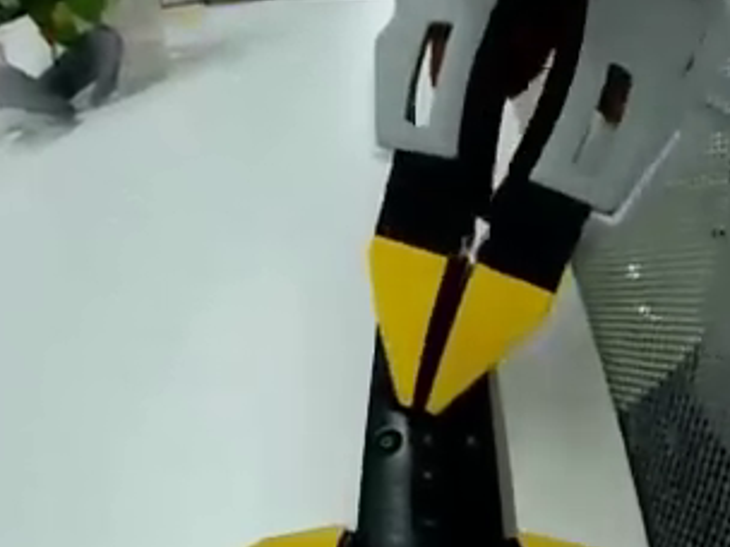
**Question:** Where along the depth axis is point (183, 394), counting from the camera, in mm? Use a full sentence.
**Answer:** Point (183, 394) is at a depth of 174 millimeters.

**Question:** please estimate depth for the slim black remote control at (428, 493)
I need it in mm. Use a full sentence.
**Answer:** The slim black remote control at (428, 493) is at a depth of 121 millimeters.

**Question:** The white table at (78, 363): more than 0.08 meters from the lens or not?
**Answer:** Yes

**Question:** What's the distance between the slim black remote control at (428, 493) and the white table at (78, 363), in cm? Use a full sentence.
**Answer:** From the slim black remote control at (428, 493) to the white table at (78, 363) it is 15.3 centimeters.

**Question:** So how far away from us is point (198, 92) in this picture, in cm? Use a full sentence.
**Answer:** Along the camera's viewing axis, point (198, 92) is 50.1 centimeters out.

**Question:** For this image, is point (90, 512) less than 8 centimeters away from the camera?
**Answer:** No

